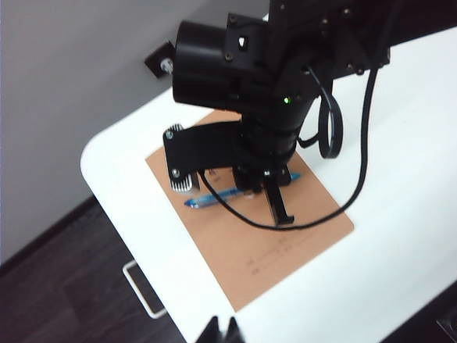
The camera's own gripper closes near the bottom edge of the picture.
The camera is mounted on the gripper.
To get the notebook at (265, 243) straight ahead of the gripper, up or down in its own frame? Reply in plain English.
Move the gripper down.
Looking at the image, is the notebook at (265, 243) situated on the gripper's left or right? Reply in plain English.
Right, I think.
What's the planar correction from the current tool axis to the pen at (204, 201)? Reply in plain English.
Go 2.5 in to the left and 6.4 in down.
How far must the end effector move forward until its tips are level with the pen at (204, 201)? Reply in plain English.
13.3 in along the approach axis.
